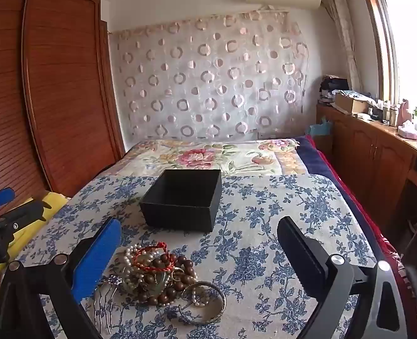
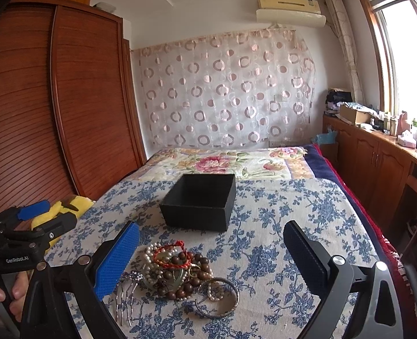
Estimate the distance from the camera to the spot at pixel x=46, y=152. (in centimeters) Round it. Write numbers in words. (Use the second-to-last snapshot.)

Seventy-five centimetres

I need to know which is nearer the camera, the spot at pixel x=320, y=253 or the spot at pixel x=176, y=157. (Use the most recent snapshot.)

The spot at pixel x=320, y=253

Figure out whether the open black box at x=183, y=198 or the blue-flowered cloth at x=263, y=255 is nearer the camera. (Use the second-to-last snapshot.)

The blue-flowered cloth

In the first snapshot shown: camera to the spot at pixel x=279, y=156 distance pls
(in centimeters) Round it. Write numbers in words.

One hundred twenty-six centimetres

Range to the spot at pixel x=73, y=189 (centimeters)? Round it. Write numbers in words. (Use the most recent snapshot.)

Eighty-three centimetres

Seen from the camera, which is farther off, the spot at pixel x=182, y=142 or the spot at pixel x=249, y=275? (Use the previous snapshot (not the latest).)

The spot at pixel x=182, y=142

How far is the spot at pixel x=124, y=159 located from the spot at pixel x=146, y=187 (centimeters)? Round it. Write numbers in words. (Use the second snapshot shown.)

Ninety-six centimetres

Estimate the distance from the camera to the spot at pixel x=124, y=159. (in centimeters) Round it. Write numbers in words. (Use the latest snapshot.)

One hundred thirty-three centimetres

